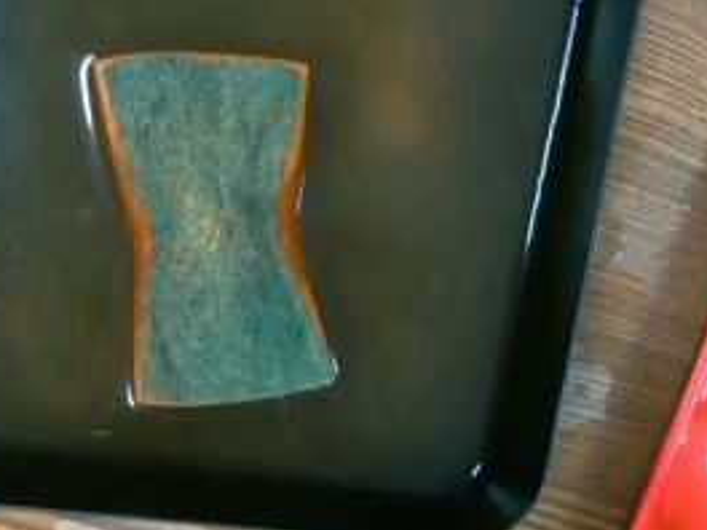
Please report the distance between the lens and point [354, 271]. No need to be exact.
266 millimetres from the camera.
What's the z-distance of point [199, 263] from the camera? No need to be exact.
I'd say 238 millimetres.
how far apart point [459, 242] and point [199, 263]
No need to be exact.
approx 81 millimetres
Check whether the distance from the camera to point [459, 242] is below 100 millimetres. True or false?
false
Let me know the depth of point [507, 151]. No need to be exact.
The camera is 273 millimetres from point [507, 151].
